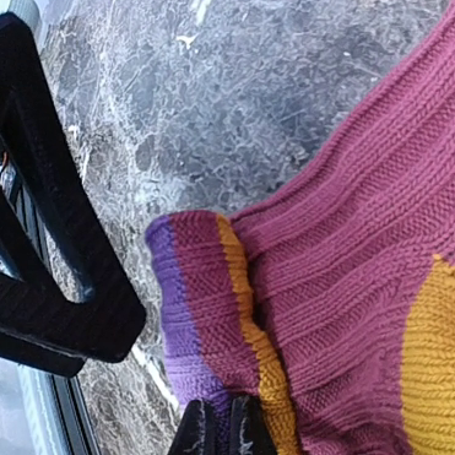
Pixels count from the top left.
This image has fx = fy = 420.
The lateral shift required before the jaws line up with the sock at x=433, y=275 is 36 millimetres right.
